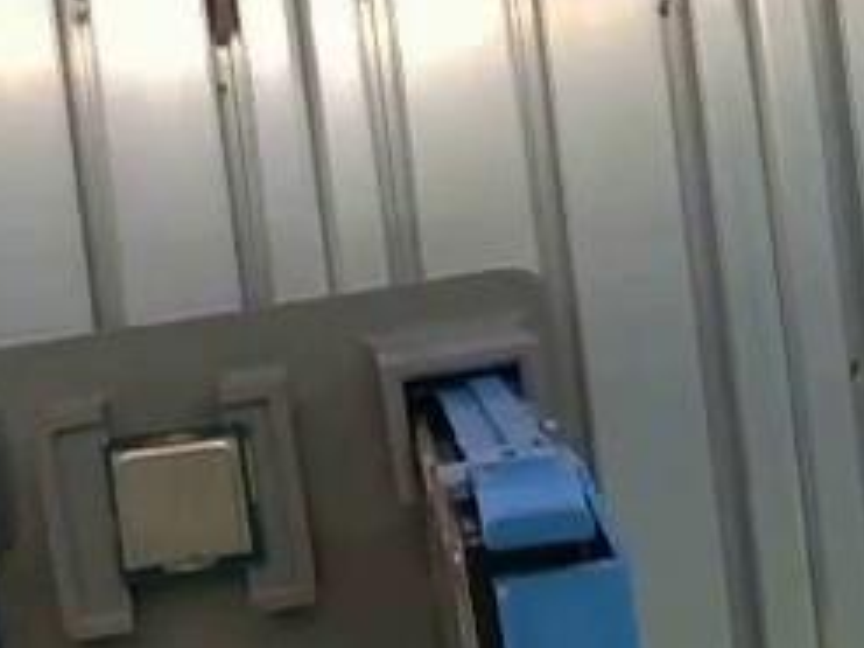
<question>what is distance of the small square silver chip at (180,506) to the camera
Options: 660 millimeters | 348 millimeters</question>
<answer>348 millimeters</answer>
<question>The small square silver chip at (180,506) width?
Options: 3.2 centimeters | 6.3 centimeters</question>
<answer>3.2 centimeters</answer>
